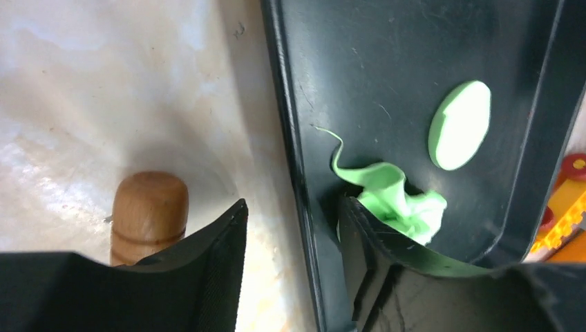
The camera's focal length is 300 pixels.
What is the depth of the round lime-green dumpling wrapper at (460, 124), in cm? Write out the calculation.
Real size ≈ 6.2 cm
Opposite edges: (439, 167), (481, 82)
Apparent size = √((481 − 439)² + (167 − 82)²) = 95 px
Depth = focal length × real size ÷ apparent size = 300 × 6.2 ÷ 95 = 19.6 cm
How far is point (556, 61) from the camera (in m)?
0.226
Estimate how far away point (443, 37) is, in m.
0.172
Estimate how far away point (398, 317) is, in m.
0.064
